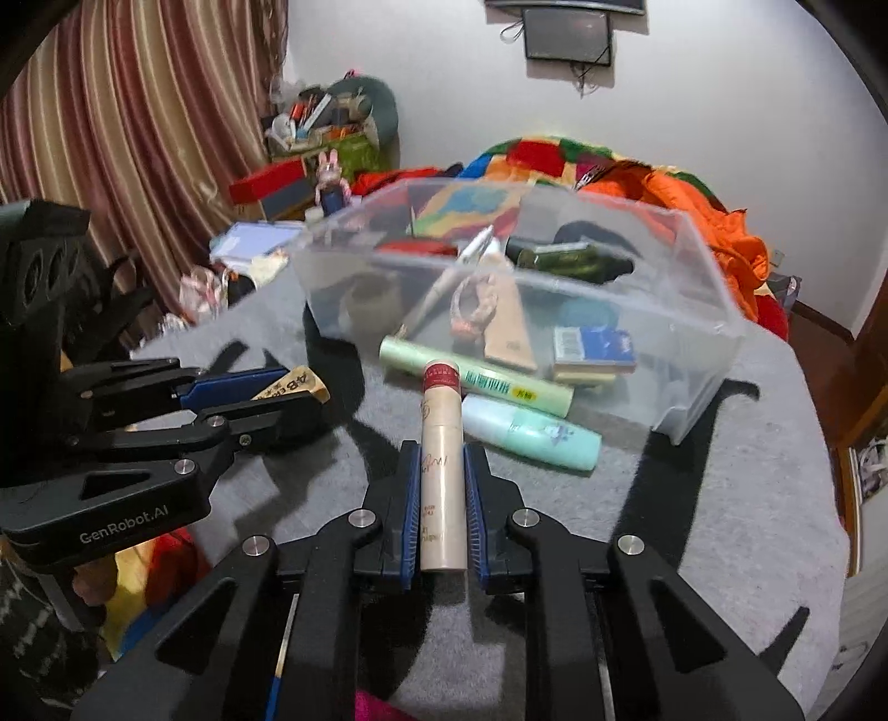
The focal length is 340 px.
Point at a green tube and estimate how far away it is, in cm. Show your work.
Position in the image: (399, 354)
Endpoints: (380, 348), (570, 403)
Size in pixels = √((570 − 380)² + (403 − 348)²) = 198 px
Real size ≈ 10.5 cm
Depth = focal length × real size / size in pixels = 340 × 10.5 / 198 = 18.0 cm
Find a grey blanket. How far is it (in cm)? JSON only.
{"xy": [698, 489], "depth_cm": 12.9}
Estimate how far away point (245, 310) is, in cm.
28.9
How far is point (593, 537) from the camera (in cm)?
12.1
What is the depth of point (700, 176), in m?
1.093
